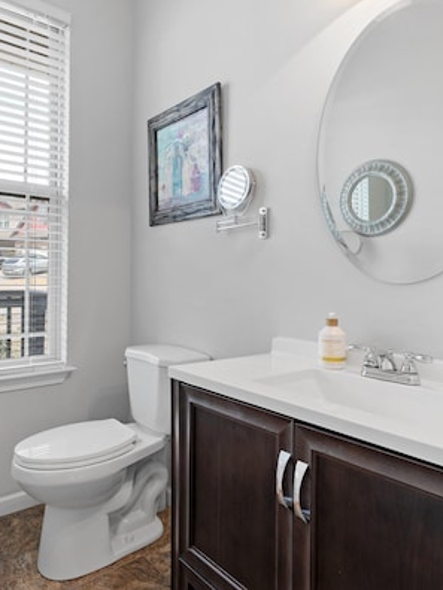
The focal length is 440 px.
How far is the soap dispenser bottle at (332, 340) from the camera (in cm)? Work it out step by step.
Endpoints: (332, 312), (332, 368)
True size ≈ 17.0 cm
Size in pixels = 368 − 312 = 56 px
Distance = focal length × true size ÷ size in pixels = 440 × 17.0 ÷ 56 = 133.6 cm
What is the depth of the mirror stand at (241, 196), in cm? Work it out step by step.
Endpoints: (231, 165), (266, 238)
True size ≈ 32.3 cm
Size in pixels = √((266 − 231)² + (238 − 165)²) = 81 px
Distance = focal length × true size ÷ size in pixels = 440 × 32.3 ÷ 81 = 175.5 cm
